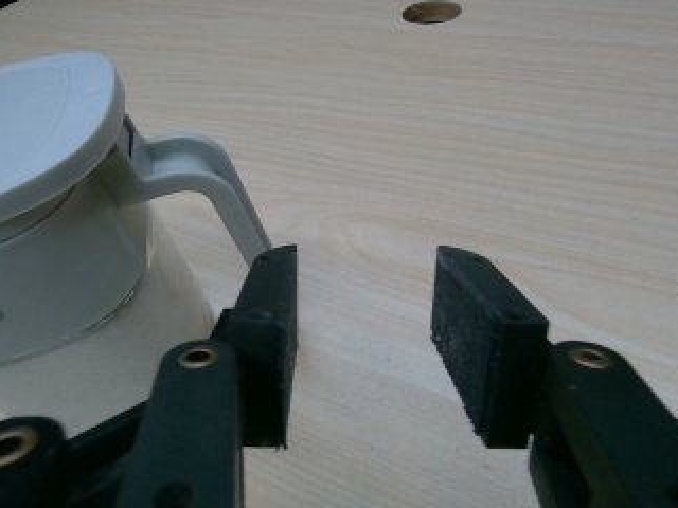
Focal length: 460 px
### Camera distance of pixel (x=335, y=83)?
around 0.331 m

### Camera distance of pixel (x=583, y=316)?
around 0.185 m

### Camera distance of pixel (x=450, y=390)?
around 0.171 m

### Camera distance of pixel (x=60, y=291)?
around 0.116 m

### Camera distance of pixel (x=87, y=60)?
around 0.130 m

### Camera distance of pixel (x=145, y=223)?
around 0.140 m

